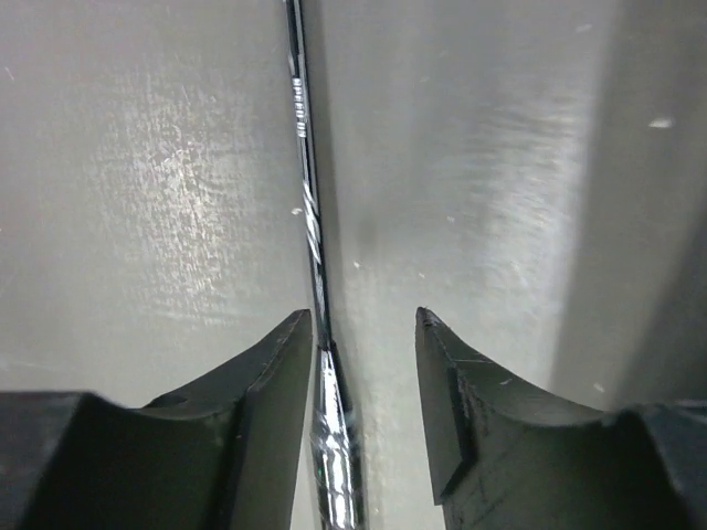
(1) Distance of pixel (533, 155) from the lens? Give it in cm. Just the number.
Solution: 16.6
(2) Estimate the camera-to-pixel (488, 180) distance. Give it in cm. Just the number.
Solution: 17.1
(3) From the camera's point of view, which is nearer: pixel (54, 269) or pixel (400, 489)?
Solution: pixel (54, 269)
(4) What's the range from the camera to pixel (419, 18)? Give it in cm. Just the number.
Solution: 14.8
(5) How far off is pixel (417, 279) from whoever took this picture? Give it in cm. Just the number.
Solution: 18.9
